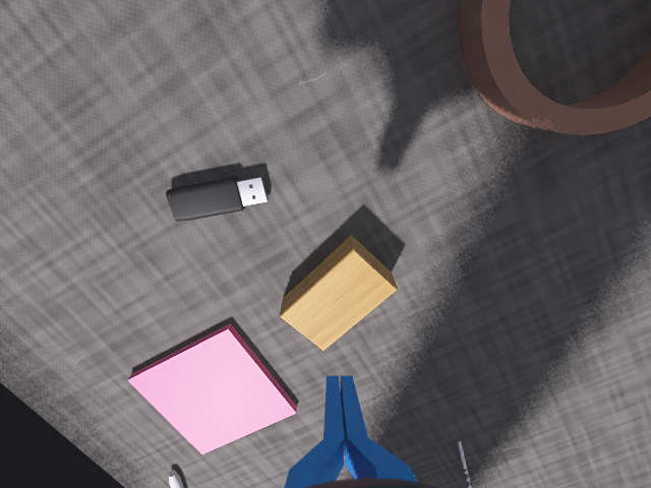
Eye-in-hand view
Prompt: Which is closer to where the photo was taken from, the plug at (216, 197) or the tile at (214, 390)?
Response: The plug.

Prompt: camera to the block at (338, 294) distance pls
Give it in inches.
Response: 7.2 in.

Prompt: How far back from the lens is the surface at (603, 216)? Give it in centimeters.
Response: 18.9 cm.

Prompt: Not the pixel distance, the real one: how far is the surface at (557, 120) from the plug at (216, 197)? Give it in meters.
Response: 0.147 m.

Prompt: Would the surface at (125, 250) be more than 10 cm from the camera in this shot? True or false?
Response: True.

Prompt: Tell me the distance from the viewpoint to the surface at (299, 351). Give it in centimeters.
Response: 22.0 cm.

